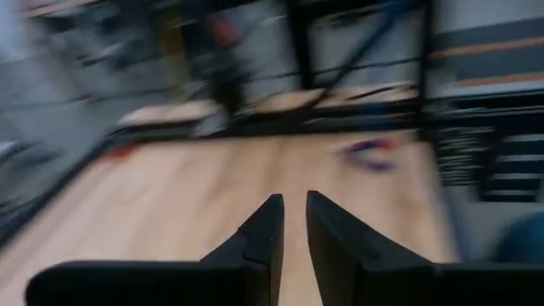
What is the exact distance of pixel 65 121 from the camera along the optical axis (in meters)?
2.786

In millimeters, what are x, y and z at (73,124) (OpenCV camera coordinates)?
(-1903, -271, 2688)

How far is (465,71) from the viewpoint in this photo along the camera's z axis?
179.9cm

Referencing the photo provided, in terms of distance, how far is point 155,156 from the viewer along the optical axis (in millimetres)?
625

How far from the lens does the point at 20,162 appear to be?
2311 mm

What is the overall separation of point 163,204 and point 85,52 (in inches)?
123.65

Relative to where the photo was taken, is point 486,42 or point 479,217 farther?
point 486,42

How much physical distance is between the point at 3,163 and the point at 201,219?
2592mm

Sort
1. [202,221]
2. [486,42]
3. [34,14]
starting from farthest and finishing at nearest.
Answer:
[34,14] → [486,42] → [202,221]

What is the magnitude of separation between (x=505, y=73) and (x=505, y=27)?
76.0cm

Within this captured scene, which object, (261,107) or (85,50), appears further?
(85,50)

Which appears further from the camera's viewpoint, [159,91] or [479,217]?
[159,91]

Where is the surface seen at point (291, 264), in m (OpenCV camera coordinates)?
(0.025, 0.141, 0.356)

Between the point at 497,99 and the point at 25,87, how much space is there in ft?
15.966

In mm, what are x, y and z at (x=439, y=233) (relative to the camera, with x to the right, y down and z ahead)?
(205, 99, 342)

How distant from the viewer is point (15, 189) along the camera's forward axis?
2031 millimetres

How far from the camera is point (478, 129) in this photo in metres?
0.479

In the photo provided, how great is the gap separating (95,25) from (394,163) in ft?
11.785

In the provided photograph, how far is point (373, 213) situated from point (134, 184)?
45.0 cm

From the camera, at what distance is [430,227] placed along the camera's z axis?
1.155 feet

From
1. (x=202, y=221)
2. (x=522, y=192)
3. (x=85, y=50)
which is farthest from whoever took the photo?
(x=85, y=50)

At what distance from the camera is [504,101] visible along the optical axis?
479 millimetres

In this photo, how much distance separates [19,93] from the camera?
11.833 feet
